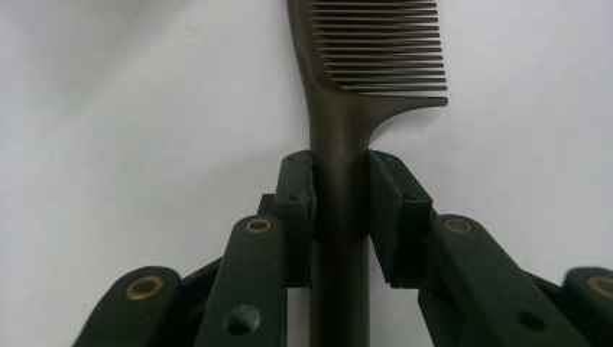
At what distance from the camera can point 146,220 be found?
110mm

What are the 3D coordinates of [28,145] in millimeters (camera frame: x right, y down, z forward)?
(-99, -10, 111)

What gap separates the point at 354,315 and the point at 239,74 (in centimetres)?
8.8

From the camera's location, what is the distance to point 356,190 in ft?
0.29

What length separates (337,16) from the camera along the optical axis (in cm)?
9.5

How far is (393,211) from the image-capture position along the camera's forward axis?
0.239ft

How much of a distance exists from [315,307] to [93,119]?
10.1 centimetres

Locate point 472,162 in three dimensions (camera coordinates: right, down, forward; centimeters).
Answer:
(6.0, -0.4, 11.1)

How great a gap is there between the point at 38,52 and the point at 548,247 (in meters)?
0.20

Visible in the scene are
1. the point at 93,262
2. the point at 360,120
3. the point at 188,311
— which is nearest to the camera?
the point at 188,311

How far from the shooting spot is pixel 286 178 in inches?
3.18

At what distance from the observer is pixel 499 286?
5.2cm

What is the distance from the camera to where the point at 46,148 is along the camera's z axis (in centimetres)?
11.1

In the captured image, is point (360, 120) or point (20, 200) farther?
point (20, 200)

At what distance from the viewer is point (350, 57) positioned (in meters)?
0.09

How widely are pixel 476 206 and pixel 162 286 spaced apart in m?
0.10

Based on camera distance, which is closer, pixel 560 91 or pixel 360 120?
pixel 360 120
